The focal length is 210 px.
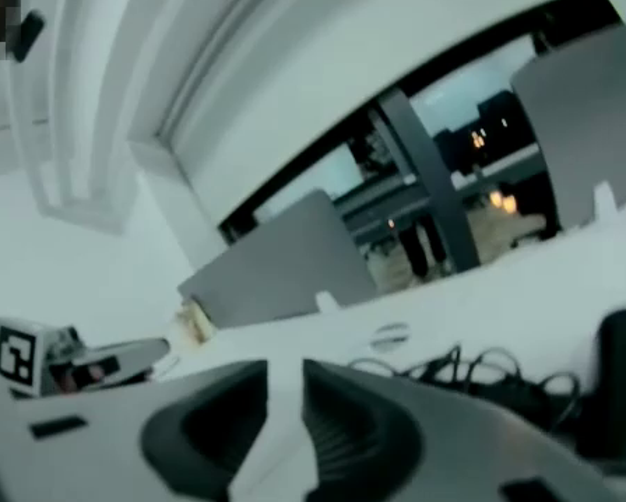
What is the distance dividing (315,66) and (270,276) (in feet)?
2.08

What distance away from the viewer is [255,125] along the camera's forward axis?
690 millimetres

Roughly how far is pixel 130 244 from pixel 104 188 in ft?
1.62

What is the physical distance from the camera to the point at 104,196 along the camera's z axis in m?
1.17

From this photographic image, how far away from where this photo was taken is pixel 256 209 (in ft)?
3.10

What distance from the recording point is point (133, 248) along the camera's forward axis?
3.995 ft

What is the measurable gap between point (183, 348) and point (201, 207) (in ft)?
2.26

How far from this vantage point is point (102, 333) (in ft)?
2.98

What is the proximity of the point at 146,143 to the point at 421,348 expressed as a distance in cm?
134.4

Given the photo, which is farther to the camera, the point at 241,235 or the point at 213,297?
the point at 241,235

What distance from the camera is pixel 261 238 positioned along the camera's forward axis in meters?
0.48

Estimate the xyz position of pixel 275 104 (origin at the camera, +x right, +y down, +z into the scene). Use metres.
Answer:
(-0.111, -0.497, 0.628)

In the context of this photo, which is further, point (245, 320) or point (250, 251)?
point (245, 320)

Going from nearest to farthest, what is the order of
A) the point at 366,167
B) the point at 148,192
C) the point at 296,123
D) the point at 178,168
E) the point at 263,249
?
the point at 263,249
the point at 296,123
the point at 366,167
the point at 148,192
the point at 178,168

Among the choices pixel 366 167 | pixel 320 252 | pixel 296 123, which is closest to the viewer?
pixel 320 252

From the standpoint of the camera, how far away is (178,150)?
910mm

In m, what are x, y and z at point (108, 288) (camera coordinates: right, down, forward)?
(-1.386, 0.251, 1.033)

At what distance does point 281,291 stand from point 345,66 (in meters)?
0.65

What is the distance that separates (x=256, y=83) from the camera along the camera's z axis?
0.62 metres

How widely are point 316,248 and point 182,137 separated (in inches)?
37.93

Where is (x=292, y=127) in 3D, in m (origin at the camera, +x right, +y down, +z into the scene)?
(-0.057, -0.404, 0.640)

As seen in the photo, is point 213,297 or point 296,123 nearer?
point 296,123

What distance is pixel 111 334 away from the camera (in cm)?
94.8
